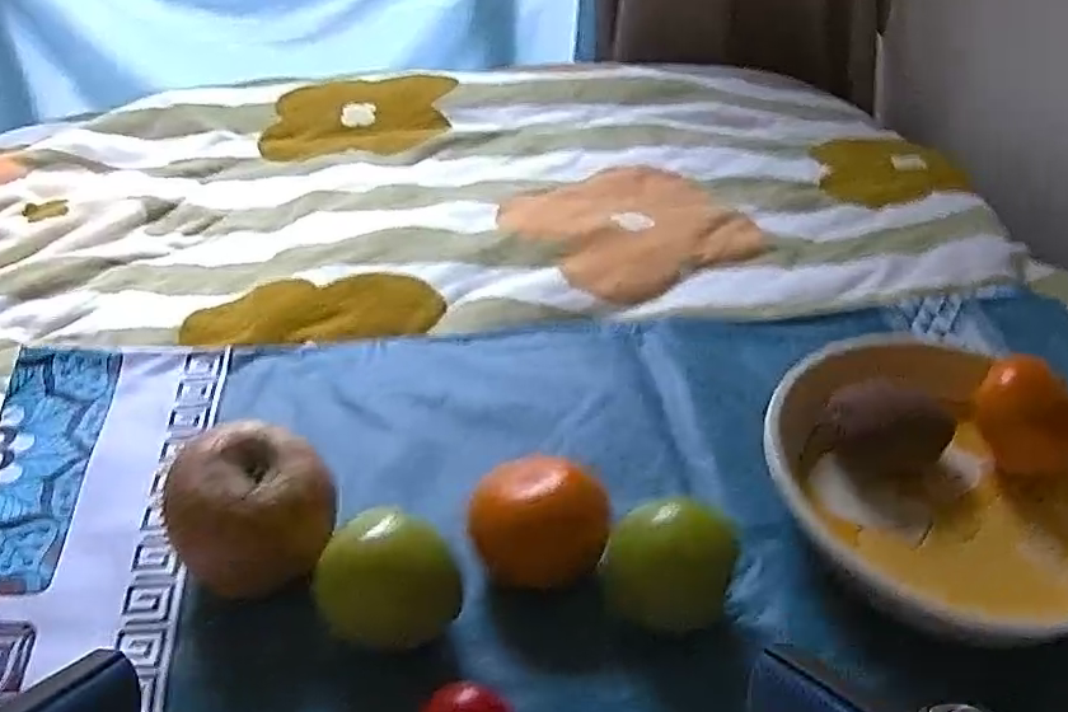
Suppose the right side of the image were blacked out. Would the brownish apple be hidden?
No

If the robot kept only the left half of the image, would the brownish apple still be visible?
Yes

